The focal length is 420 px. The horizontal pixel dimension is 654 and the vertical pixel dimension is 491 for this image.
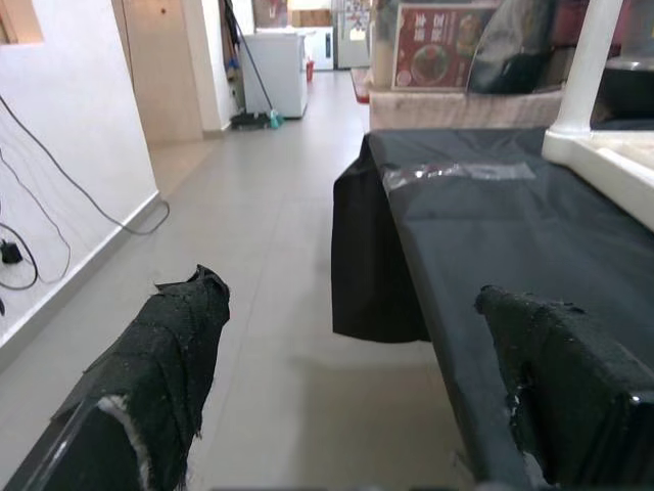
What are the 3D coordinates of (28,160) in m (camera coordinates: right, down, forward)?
(-0.892, -0.249, 1.221)

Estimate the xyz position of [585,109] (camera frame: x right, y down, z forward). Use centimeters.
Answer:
(33.3, -17.4, 53.3)

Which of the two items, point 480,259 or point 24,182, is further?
point 24,182

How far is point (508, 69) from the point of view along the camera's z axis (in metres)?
0.987

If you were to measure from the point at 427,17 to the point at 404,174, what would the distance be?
0.653 metres

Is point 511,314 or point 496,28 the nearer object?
point 511,314

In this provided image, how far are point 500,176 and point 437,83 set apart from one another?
0.627m

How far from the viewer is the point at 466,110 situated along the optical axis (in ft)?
3.372

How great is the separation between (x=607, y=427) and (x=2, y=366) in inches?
57.47

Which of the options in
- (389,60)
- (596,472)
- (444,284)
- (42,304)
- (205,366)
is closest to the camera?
(596,472)

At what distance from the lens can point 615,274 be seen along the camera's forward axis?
0.316 metres

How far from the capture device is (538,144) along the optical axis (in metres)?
0.614

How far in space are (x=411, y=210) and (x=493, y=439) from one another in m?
0.263

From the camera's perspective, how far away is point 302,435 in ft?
3.032

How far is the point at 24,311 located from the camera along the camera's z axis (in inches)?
47.73

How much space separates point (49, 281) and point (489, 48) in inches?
56.74

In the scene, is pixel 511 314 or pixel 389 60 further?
pixel 389 60

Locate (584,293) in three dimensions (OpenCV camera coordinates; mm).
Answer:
(185, 36, 298)

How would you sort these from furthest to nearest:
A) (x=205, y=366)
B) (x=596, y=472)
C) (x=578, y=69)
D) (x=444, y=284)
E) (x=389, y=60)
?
1. (x=389, y=60)
2. (x=578, y=69)
3. (x=444, y=284)
4. (x=205, y=366)
5. (x=596, y=472)

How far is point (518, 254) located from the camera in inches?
13.65

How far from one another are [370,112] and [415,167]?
1.850 feet

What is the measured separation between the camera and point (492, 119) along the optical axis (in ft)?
3.390

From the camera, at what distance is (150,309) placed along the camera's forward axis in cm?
7.9
